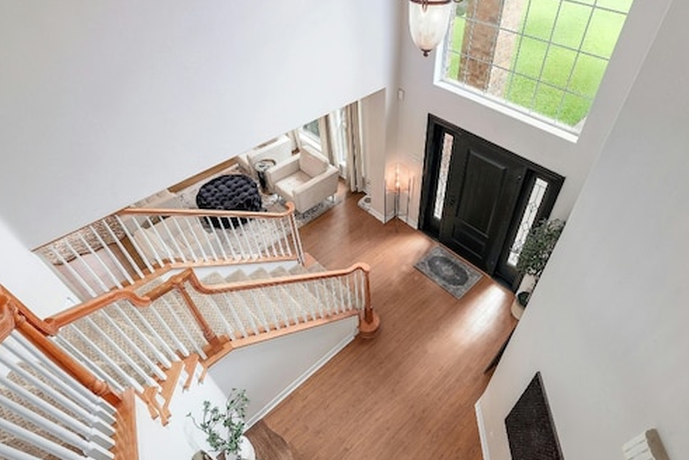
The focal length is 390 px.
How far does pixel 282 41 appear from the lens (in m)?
3.48

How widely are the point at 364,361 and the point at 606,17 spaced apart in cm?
390

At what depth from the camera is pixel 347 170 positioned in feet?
21.6

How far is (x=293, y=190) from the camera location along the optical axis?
5.95 metres

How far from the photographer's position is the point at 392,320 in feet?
15.6

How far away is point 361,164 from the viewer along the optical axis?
20.7 ft

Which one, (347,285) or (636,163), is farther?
(347,285)

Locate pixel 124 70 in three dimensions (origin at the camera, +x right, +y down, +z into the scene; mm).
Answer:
(-1495, -1099, 2881)

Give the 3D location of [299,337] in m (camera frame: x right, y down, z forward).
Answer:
(-0.41, 1.02, 3.83)

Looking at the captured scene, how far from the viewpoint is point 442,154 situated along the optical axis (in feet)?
16.1

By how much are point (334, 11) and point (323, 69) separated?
20.5 inches

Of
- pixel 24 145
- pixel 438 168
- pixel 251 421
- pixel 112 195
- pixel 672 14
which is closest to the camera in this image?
pixel 672 14

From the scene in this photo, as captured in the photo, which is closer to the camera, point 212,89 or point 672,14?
point 672,14

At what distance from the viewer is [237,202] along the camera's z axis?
6.11 meters

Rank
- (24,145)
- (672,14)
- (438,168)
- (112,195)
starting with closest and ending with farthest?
(672,14) → (24,145) → (112,195) → (438,168)

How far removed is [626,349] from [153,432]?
235cm

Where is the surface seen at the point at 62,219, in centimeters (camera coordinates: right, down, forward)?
(-205, -8, 315)

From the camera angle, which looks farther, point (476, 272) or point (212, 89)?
point (476, 272)

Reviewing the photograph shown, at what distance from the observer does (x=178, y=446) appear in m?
2.43

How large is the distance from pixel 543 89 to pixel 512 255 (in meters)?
2.09

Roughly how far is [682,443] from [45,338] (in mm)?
2372

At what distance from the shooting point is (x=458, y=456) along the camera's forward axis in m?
3.57

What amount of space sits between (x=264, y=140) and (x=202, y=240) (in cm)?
203
